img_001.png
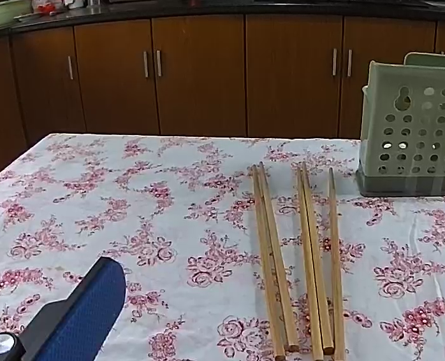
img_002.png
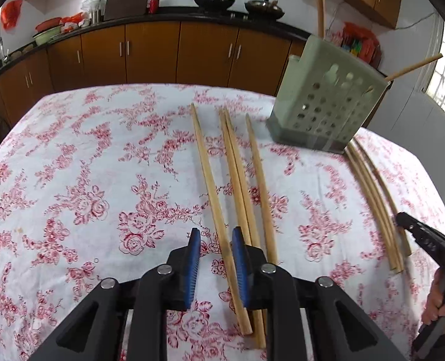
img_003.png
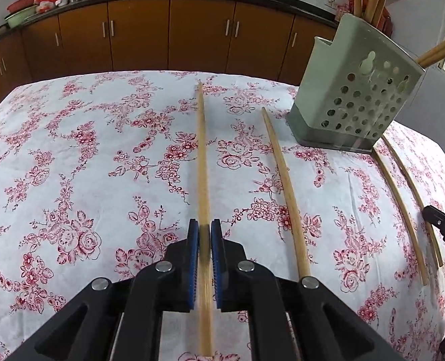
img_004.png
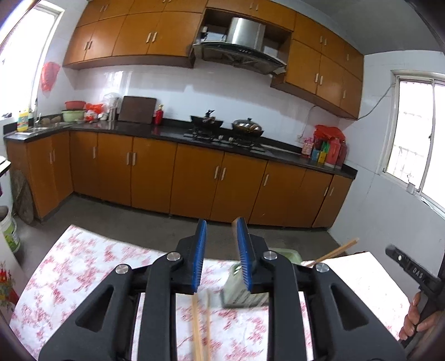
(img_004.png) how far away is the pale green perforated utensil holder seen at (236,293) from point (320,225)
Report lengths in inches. 75.9 in.
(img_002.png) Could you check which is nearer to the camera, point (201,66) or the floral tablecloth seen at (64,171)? The floral tablecloth seen at (64,171).
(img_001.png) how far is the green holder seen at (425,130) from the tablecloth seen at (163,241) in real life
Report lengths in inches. 10.7 in.
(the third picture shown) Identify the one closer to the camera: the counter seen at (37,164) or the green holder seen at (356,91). The counter.
